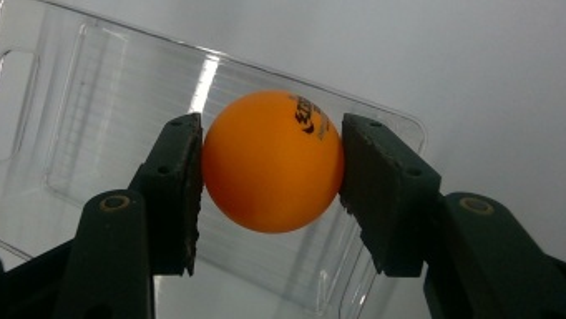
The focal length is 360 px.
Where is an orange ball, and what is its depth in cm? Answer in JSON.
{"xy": [273, 148], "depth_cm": 8.0}
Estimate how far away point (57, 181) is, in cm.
32.1
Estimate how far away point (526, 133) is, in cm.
22.4
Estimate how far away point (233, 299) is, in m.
0.28
